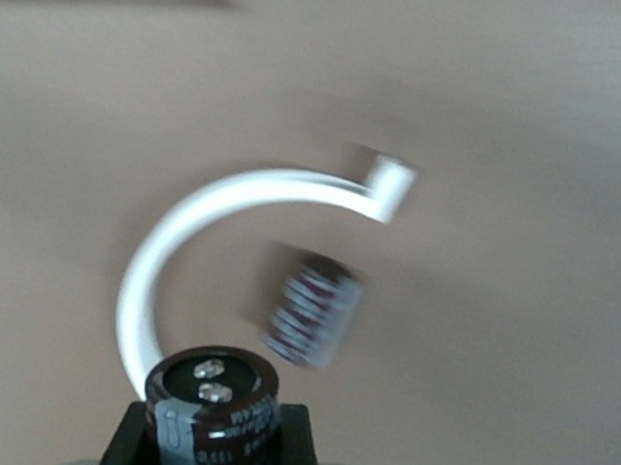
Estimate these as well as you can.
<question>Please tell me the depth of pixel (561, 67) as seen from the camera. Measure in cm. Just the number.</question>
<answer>26.4</answer>
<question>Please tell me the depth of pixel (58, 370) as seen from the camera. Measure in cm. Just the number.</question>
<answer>32.5</answer>
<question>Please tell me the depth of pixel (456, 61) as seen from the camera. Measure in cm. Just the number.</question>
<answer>26.3</answer>
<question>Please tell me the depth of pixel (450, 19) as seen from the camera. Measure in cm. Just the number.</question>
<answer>25.7</answer>
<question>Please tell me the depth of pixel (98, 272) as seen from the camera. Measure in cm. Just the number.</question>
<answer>30.2</answer>
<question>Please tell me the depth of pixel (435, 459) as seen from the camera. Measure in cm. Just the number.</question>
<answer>34.0</answer>
